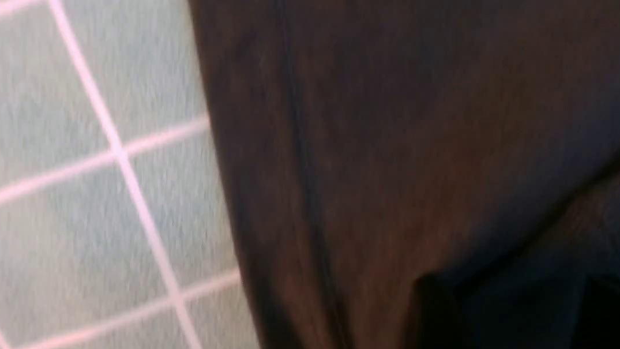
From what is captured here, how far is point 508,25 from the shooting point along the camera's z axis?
0.125 metres

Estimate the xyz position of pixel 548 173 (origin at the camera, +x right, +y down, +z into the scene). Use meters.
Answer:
(0.059, 0.000, 0.128)

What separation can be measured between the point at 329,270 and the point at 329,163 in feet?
0.090

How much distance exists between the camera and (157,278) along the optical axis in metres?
0.138

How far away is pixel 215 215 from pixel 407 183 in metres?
0.050

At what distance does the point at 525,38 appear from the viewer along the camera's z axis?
0.410 ft

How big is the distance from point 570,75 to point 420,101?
0.118 ft

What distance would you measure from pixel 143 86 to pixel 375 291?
7.7cm

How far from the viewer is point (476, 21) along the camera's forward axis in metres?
0.125

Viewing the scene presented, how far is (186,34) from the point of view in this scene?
12.7 centimetres

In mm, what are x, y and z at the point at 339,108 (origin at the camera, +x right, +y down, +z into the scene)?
(7, -16, 128)

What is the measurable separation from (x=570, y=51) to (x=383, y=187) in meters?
0.055

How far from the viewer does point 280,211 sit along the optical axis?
0.131 metres

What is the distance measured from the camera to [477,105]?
0.417ft

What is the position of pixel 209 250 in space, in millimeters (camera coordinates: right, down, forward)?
(-27, 20, 138)

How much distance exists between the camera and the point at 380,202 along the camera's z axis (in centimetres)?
13.1

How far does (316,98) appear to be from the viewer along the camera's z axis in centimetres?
12.8

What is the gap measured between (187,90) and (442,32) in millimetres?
63
